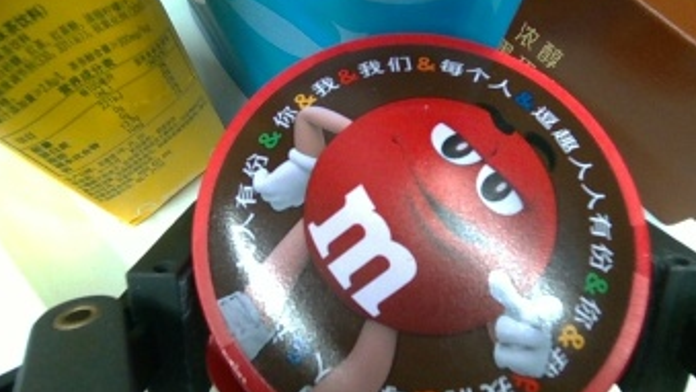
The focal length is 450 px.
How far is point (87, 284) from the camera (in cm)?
13.1
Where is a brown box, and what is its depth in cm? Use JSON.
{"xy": [655, 23], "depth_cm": 10.3}
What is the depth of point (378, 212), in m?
0.068
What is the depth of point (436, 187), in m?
0.070
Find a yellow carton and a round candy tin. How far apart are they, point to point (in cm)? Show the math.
Yellow carton: at (60, 68), depth: about 8.1 cm
Round candy tin: at (419, 249), depth: about 6.6 cm
Gap in the image plane: about 7.1 cm
Depth gap = 8.1 - 6.6 = 1.5 cm
Total distance = sqrt(gap in the image plane^2 + depth gap^2) = sqrt(7.1^2 + 1.5^2) = 7.3 cm
